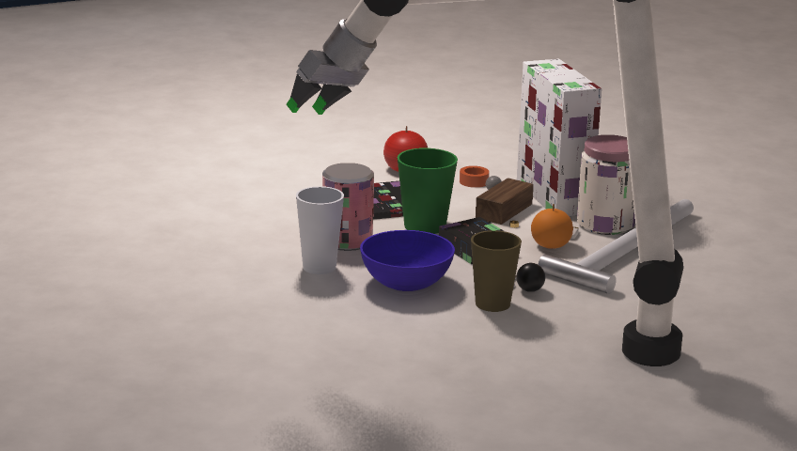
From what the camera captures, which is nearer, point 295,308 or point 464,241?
point 295,308

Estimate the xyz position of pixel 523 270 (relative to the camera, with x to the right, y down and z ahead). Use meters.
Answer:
(0.169, 0.061, 2.226)

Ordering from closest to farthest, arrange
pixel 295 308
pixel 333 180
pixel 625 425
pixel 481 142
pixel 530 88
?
pixel 625 425 → pixel 295 308 → pixel 333 180 → pixel 530 88 → pixel 481 142

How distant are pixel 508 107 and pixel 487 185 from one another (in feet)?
1.41

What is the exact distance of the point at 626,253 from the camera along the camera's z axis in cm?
235.9

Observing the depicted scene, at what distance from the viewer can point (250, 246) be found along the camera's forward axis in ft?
7.75

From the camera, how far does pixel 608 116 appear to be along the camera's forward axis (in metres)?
2.94

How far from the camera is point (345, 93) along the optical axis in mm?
2069

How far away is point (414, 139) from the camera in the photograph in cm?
261.9

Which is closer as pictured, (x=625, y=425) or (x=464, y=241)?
(x=625, y=425)

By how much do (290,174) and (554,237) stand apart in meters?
0.50

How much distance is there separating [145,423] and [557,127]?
0.85 meters

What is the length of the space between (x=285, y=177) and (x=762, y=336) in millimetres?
845

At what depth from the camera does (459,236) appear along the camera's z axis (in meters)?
2.34

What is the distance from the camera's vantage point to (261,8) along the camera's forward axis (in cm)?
354.2

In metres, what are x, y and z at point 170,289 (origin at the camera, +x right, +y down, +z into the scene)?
(-0.308, 0.087, 2.220)

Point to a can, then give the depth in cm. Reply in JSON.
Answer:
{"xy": [353, 201], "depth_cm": 232.4}

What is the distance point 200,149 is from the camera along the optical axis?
8.943ft
